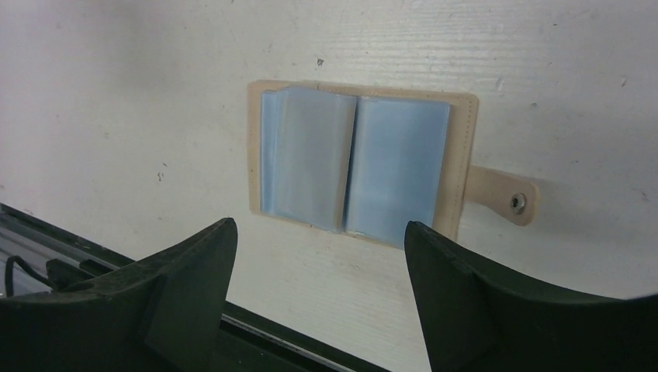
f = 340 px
Pulling the card holder seen at x=462, y=148 toward the side edge of the photo it's closest to: left or right?
a: left
b: right
Answer: b
If I slice the image with a vertical cut through the gripper, which piece, left or right, would not contain the credit cards seen at x=396, y=166?
a: right
b: left
Answer: b
